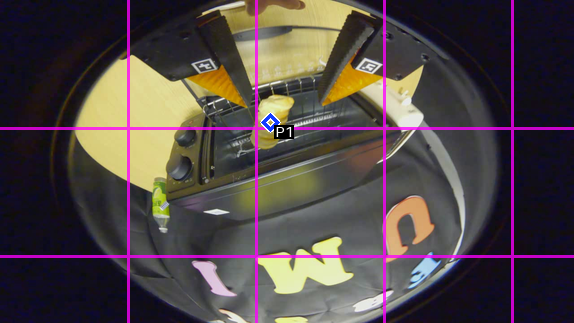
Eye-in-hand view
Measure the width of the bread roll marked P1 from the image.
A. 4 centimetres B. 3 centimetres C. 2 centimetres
A. 4 centimetres
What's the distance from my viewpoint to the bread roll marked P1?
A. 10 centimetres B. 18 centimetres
B. 18 centimetres
